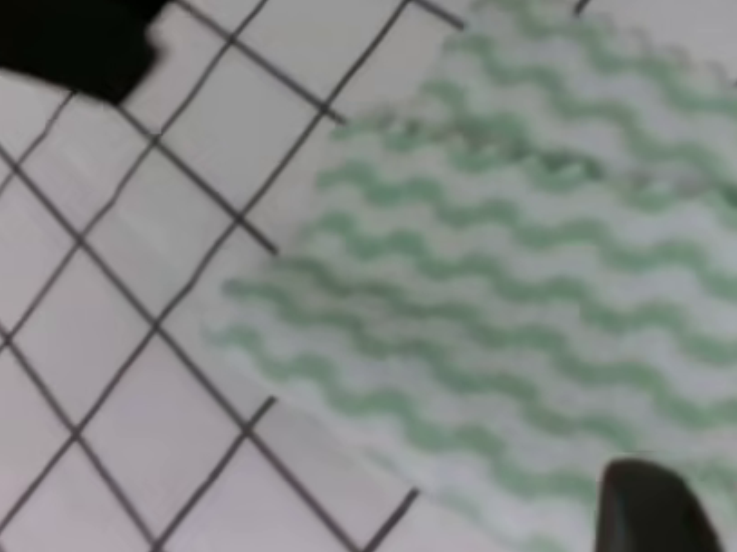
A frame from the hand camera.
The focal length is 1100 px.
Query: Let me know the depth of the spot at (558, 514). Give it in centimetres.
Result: roughly 23.4 centimetres
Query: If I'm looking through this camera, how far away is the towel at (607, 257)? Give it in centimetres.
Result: roughly 24.7 centimetres
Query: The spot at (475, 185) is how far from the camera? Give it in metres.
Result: roughly 0.268 metres
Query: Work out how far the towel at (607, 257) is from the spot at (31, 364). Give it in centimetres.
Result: roughly 17.6 centimetres
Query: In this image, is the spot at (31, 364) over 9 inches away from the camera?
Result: yes
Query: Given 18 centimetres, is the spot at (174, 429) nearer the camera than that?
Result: no
